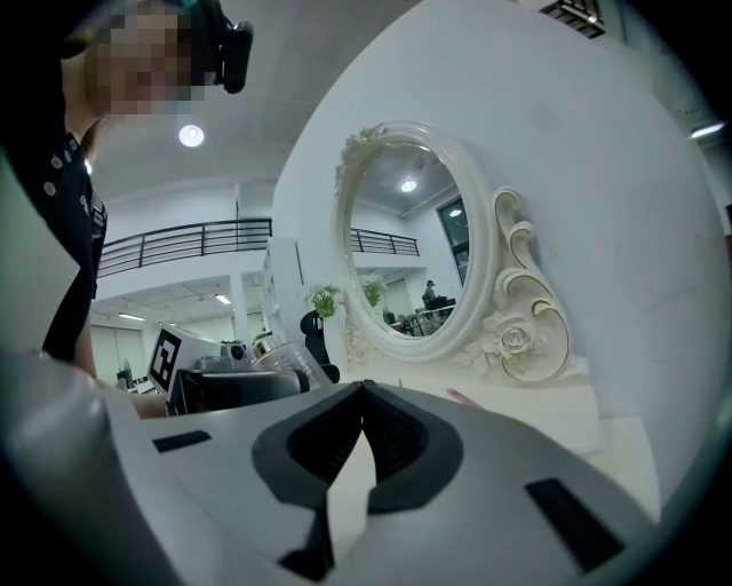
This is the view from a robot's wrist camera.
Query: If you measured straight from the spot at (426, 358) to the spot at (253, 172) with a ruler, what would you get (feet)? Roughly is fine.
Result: 17
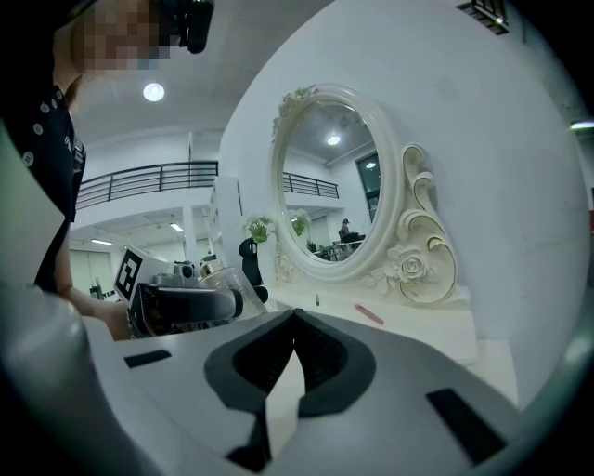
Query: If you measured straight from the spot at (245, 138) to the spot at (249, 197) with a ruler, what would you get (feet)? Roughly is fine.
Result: 2
